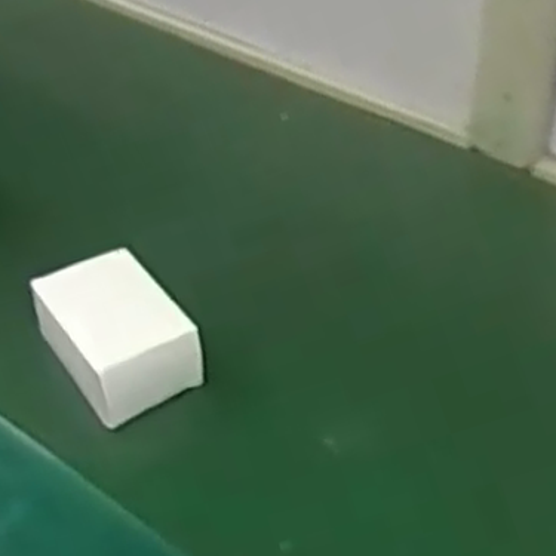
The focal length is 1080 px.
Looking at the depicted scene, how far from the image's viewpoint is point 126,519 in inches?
21.09

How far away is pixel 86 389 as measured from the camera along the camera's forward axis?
0.596 m

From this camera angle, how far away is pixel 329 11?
1352mm

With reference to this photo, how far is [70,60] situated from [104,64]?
36 mm

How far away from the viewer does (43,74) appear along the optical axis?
987 millimetres

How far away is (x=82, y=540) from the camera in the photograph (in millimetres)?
533

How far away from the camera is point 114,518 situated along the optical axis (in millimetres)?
537

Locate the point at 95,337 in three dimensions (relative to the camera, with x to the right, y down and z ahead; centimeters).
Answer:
(-10.2, 3.3, 59.8)

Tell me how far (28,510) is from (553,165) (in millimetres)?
449

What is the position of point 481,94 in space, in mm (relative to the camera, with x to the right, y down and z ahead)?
(138, -125, 769)

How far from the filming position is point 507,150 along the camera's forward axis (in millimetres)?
795

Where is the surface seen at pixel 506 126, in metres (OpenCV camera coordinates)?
(0.158, -0.104, 0.779)

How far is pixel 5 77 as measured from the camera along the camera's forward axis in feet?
3.271

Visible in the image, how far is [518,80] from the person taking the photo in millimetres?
748
